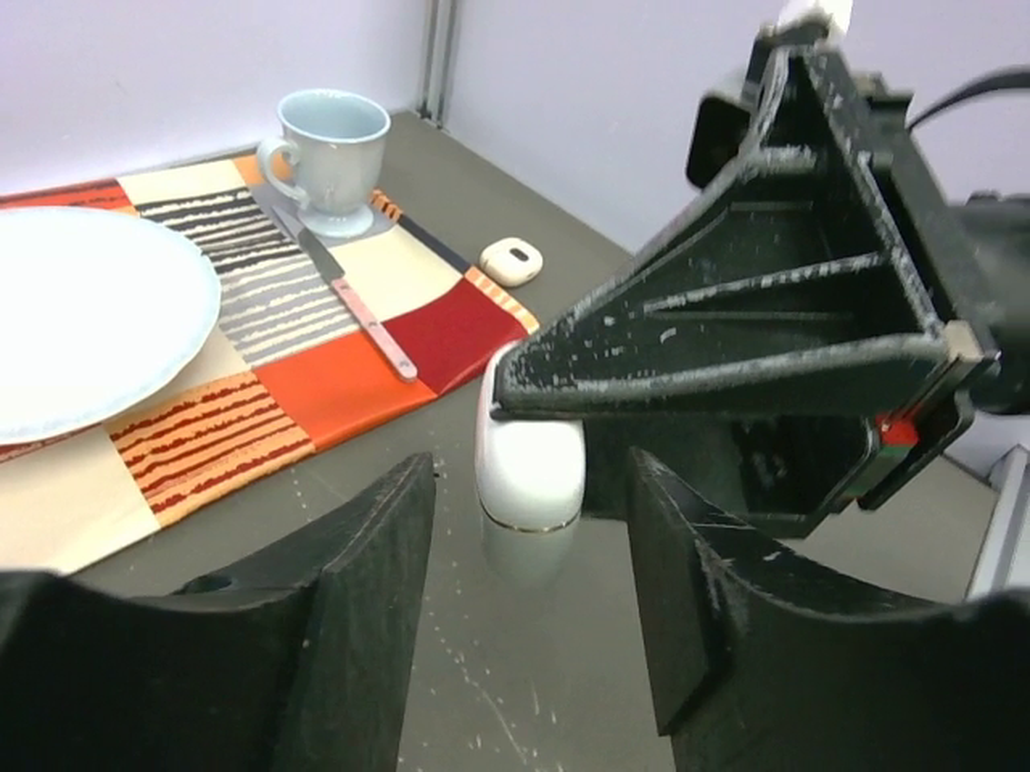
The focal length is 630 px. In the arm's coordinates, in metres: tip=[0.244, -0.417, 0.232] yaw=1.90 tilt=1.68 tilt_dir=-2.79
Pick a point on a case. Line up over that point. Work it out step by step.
Case: at (530, 473)
Going straight down, the gripper lands at: (527, 467)
Gap right in the picture ~ -0.004 m
Gap up in the picture ~ -0.018 m
Picture right, in the arm's axes = (cos(yaw), sin(yaw)) = (cos(1.90), sin(1.90)) = (-0.323, 0.946)
Picture up, in the arm's axes = (-sin(yaw), cos(yaw)) = (-0.946, -0.323)
Move = gap right * picture right + gap up * picture up = -0.004 * (-0.323, 0.946) + (-0.018) * (-0.946, -0.323) = (0.018, 0.002) m
New position = tip + move = (0.244, -0.417) + (0.018, 0.002) = (0.262, -0.415) m
Length of the move = sqrt(0.018**2 + 0.002**2) = 0.018 m
Lined up already (within 0.02 m)? 0.018 < 0.02, so yes
